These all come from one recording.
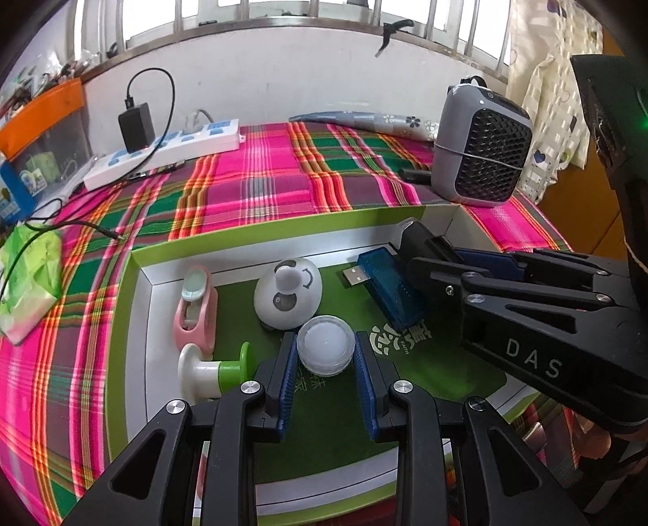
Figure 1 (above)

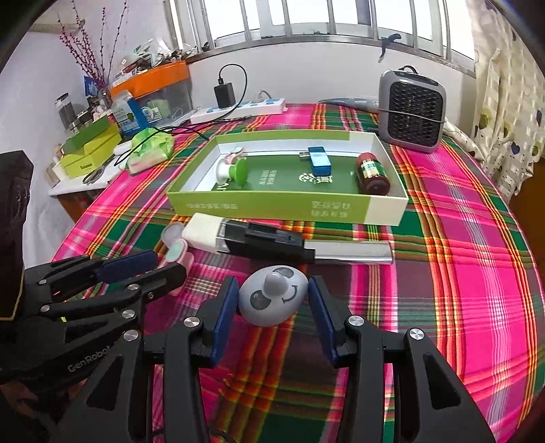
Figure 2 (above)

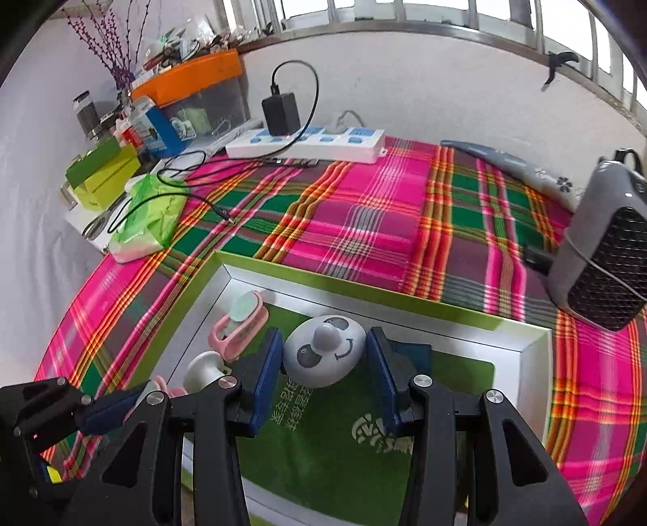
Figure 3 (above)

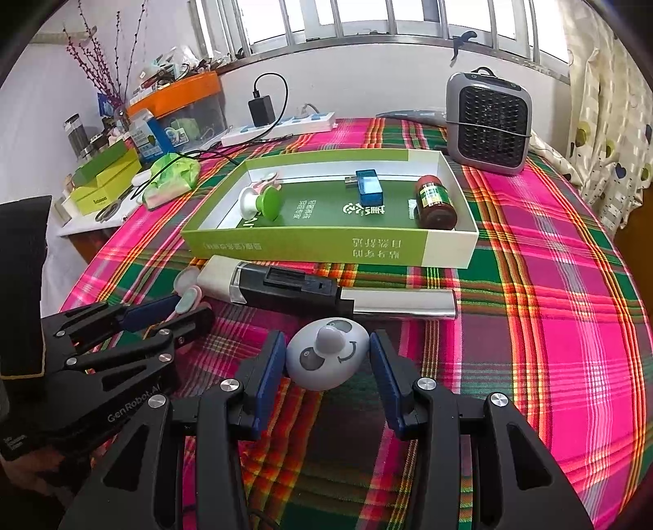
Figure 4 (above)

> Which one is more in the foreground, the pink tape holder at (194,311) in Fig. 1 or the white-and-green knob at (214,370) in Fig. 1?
The white-and-green knob
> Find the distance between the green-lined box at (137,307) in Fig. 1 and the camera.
118 mm
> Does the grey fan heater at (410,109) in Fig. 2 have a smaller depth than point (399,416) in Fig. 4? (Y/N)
N
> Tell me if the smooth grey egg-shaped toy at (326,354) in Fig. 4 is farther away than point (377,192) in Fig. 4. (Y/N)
N
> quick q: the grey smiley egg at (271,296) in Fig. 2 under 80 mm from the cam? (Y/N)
N
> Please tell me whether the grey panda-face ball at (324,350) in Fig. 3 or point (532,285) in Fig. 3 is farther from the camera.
Point (532,285) in Fig. 3
